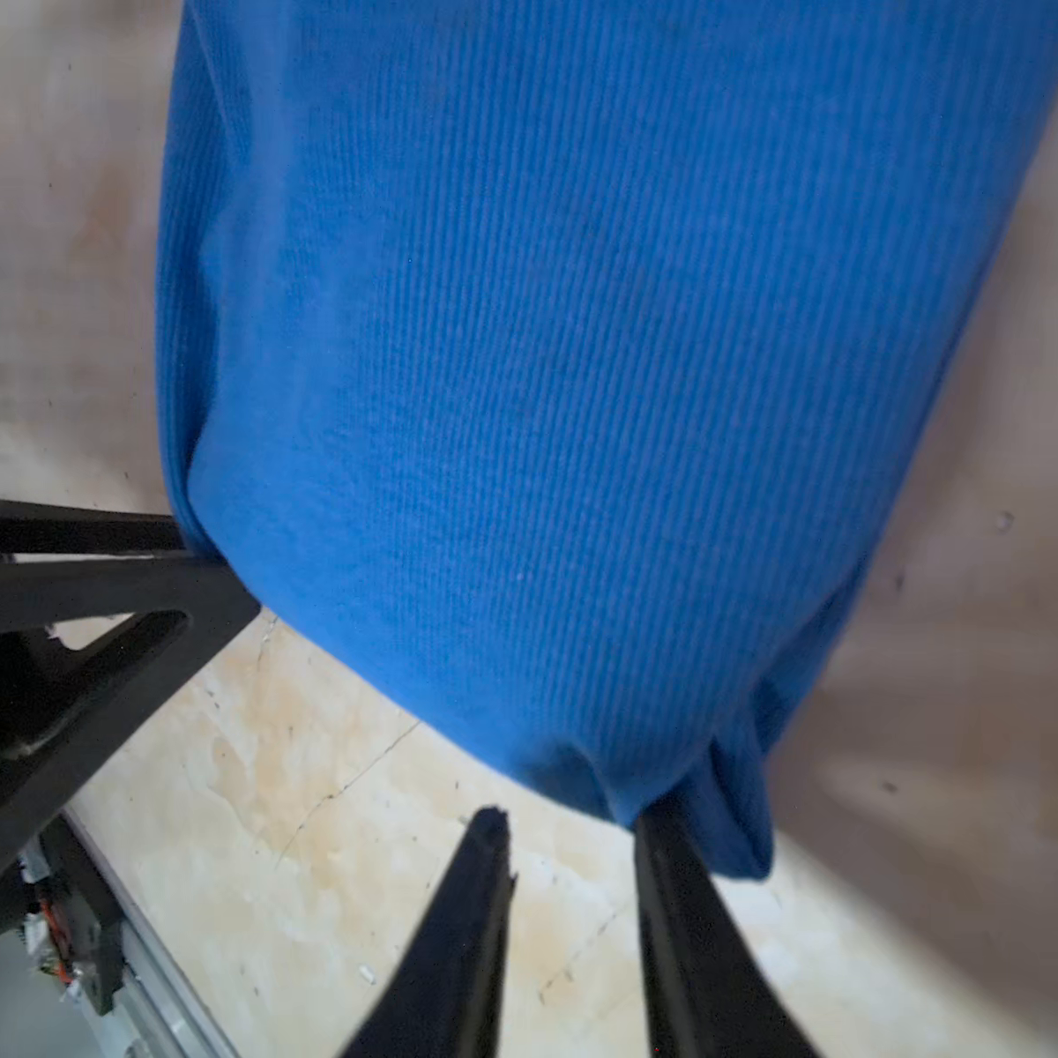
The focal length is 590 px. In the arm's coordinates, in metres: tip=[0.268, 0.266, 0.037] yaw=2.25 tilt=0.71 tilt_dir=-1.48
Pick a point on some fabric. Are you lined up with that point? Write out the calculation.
Fabric: pixel (574, 262)
Spot straight below the gripper: (636, 781)
Offset right in the picture ~ 0.005 m, after correcting for the viewing angle (in raw pixels, the point is left of the landing spot)
Offset up in the picture ~ 0.084 m
Picture right, in the arm's axes = (cos(yaw), sin(yaw)) = (cos(2.25), sin(2.25)) = (-0.628, 0.778)
Picture up, in the arm's axes = (-sin(yaw), cos(yaw)) = (-0.778, -0.628)
Move = offset right * picture right + offset up * picture up = 0.005 * (-0.628, 0.778) + 0.084 * (-0.778, -0.628) = (-0.068, -0.049) m
New position = tip + move = (0.268, 0.266) + (-0.068, -0.049) = (0.200, 0.217) m
Length of the move = sqrt((-0.068)**2 + (-0.049)**2) = 0.084 m
Lined up (within 0.02 m)? 0.084 >= 0.02, so no
